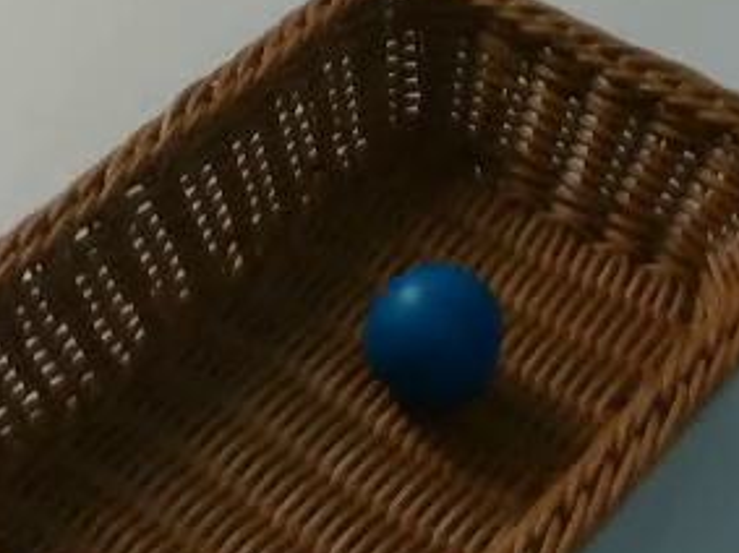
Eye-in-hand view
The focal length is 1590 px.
(1) Tell me the distance from the camera to the blue ball. No need to be exact.
Solution: 19 in
(2) Can you tell whether the blue ball is broader than 1 in? True or false?
Solution: true
(3) What's the depth to the basket? No need to be exact.
Solution: 20 in
